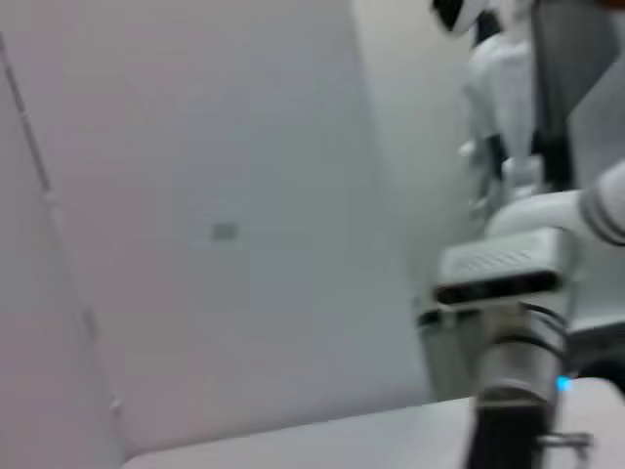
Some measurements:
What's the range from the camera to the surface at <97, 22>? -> About 67.1 centimeters
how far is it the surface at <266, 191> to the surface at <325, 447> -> About 30.4 centimeters
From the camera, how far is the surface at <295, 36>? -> About 65.1 centimeters
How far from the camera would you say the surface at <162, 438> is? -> About 79.3 centimeters
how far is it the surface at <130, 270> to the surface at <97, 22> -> About 29.1 centimeters
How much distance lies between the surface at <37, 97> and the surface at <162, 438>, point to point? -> About 45.5 centimeters
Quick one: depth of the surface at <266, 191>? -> About 70.1 centimeters
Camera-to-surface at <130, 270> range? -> About 74.5 centimeters
